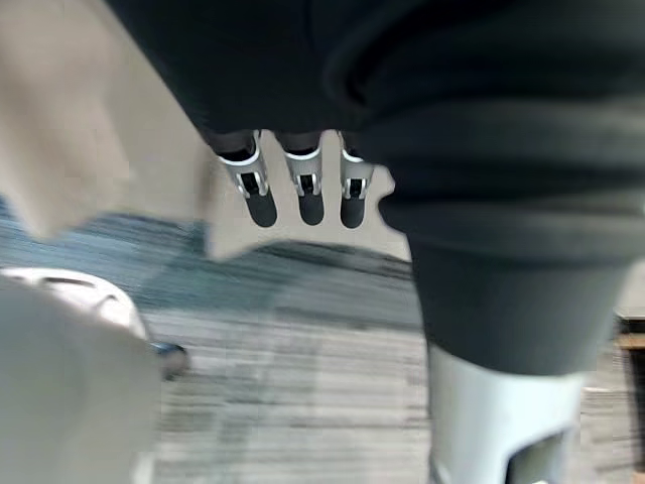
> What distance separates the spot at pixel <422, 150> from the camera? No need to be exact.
around 2 in
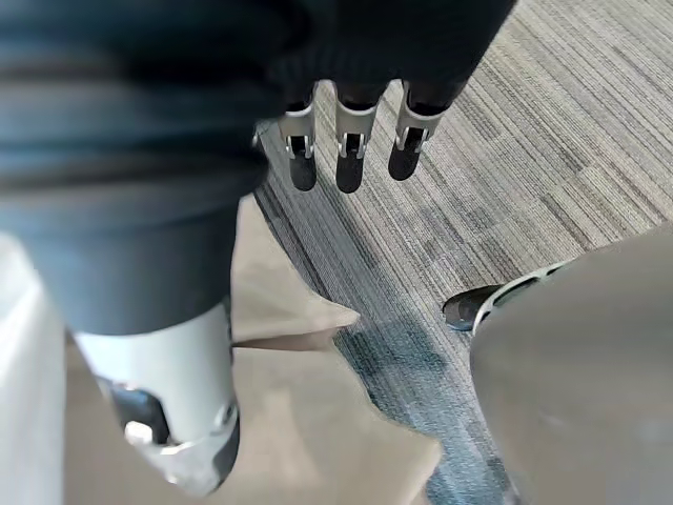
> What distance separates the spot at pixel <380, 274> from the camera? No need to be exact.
around 24 in
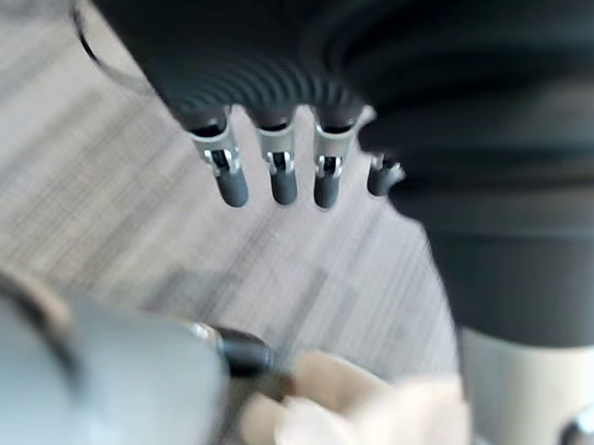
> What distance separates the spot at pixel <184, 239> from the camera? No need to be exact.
around 24 in
